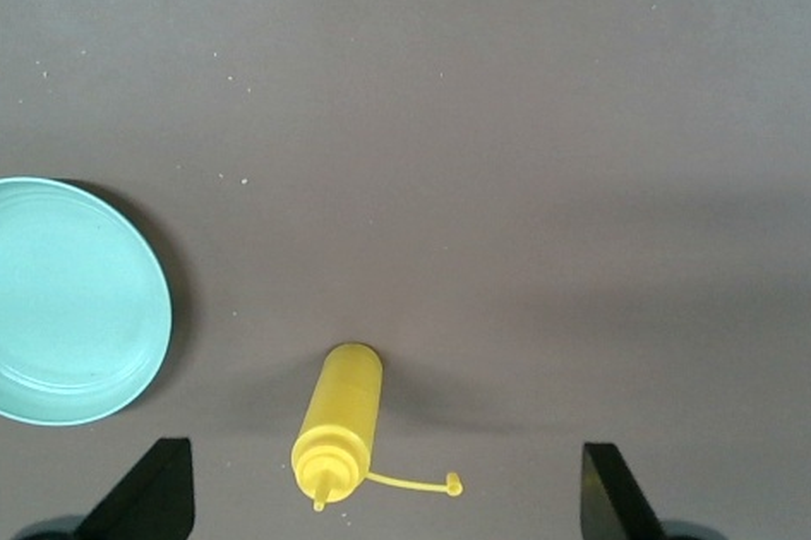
* **forward gap from the gripper tips along the gripper's axis to the yellow mustard bottle at (340, 422):** 222 millimeters
* **the yellow mustard bottle at (340, 422) lateral side relative to the gripper:** left
